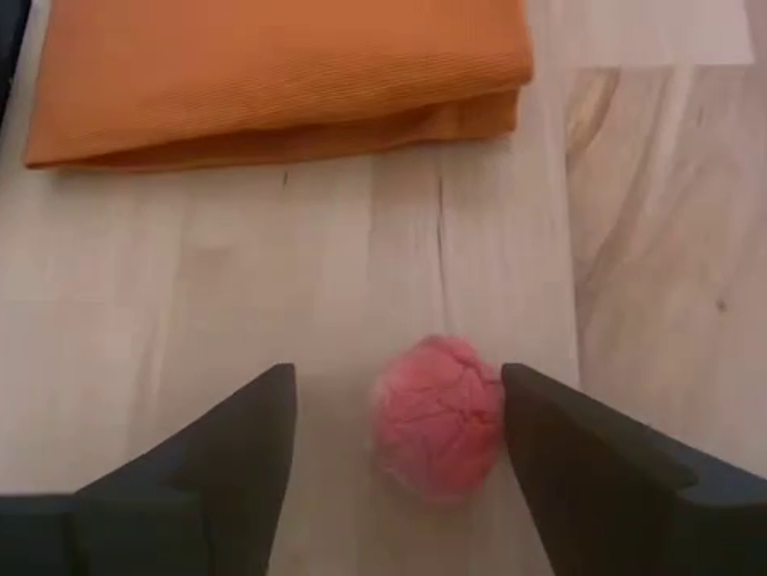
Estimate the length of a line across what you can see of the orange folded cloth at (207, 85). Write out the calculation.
Physical span: about 10.7 cm
Opposite edges: (35, 85), (523, 85)
Apparent span = 523 - 35 = 488 px
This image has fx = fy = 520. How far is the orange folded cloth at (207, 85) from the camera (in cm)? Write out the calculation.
Depth = focal length * physical span / apparent span = 520 * 10.7 / 488 = 11.4 cm
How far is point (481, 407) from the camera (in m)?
0.091
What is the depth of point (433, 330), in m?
0.104
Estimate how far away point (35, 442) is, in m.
0.105
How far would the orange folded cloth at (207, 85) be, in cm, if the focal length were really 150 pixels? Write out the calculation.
Depth = focal length * physical span / apparent span = 150 * 10.7 / 488 = 3.3 cm
